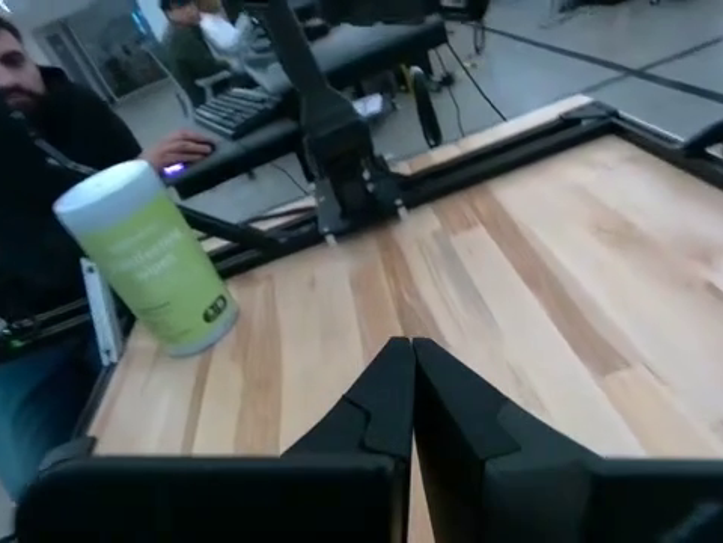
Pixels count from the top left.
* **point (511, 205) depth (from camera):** 24.3 inches
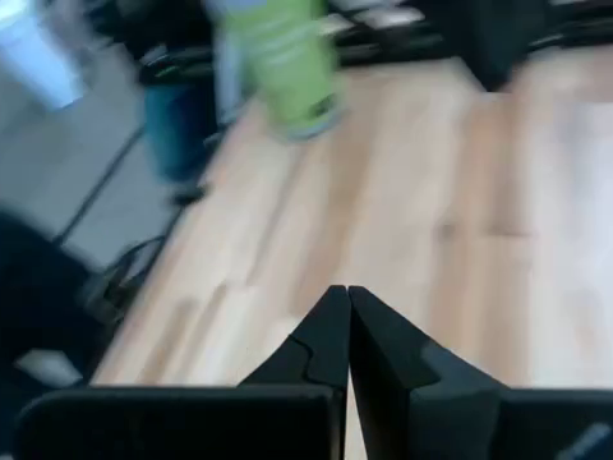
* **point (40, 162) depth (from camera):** 101.1 inches
